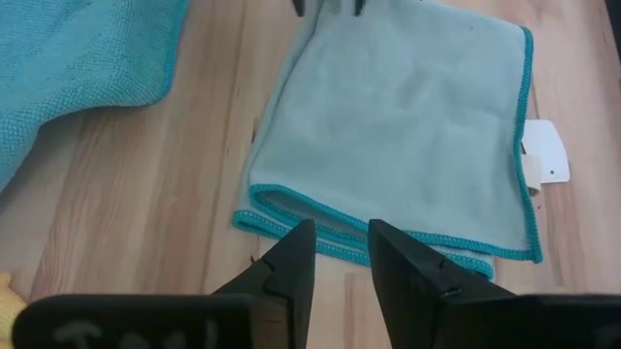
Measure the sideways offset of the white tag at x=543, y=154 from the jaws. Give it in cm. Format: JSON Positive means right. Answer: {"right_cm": 16.2}
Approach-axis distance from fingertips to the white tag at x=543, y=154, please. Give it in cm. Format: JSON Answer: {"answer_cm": 12.8}
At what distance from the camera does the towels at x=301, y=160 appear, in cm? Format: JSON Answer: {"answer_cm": 19.2}
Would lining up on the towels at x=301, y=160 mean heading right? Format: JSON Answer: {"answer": false}
